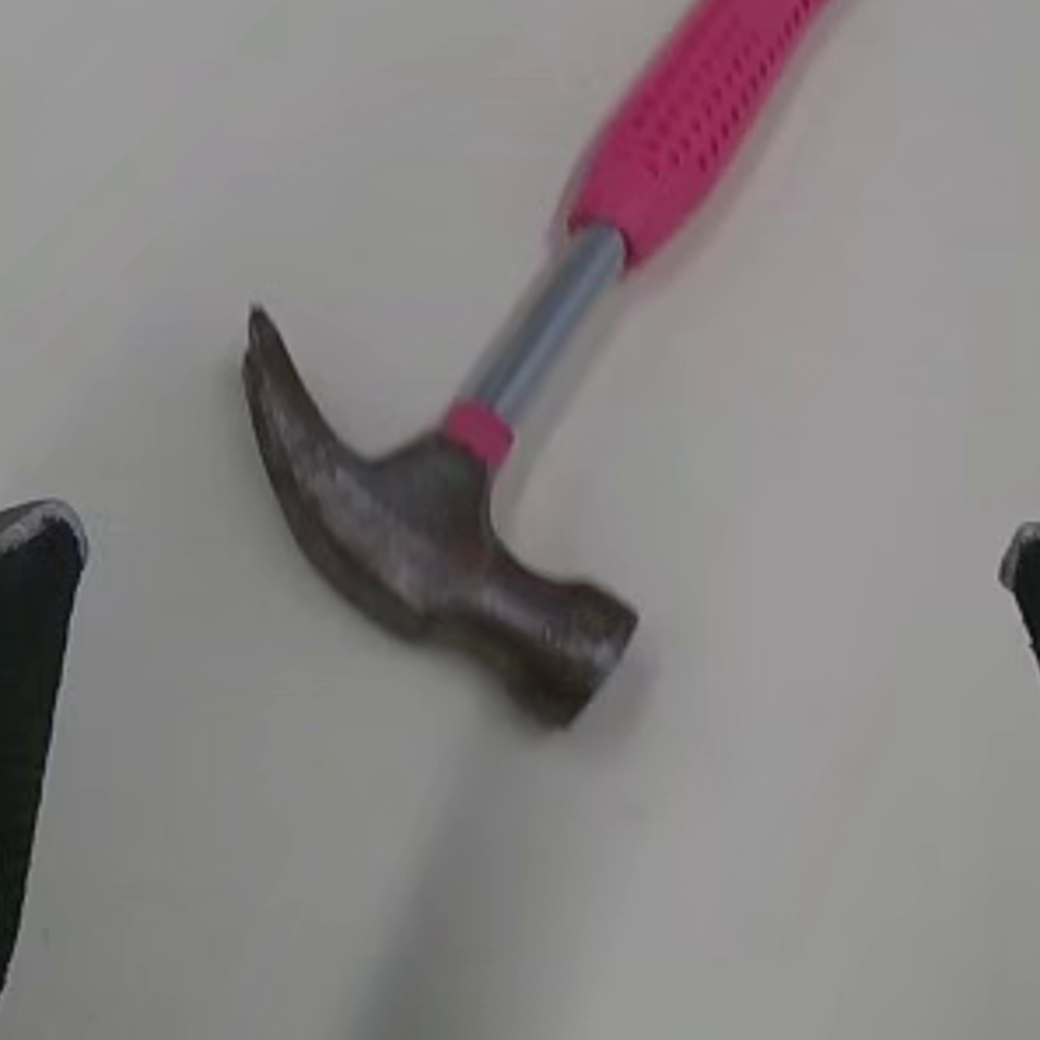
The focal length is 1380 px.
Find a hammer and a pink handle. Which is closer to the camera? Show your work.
Hammer: pixel (397, 530), depth ≈ 18.9 cm
Pink handle: pixel (684, 120), depth ≈ 23.3 cm
Comparison: 18.9 < 23.3
Closer: hammer
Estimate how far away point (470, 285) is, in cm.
21.8
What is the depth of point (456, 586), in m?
0.187
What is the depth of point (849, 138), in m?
0.250
